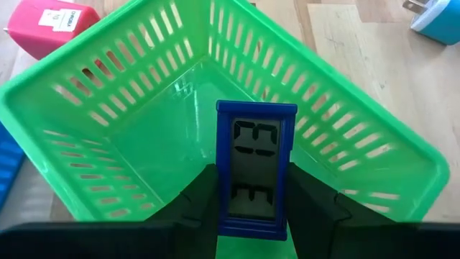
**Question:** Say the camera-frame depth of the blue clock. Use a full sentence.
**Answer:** The distance from the camera to the blue clock comes out to 0.093 m.

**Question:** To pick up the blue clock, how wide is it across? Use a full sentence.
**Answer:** A gripper closing on the blue clock needs an opening of about 0.027 m.

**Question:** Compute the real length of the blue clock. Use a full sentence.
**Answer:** Judging from the image, the blue clock is about 0.055 m long.

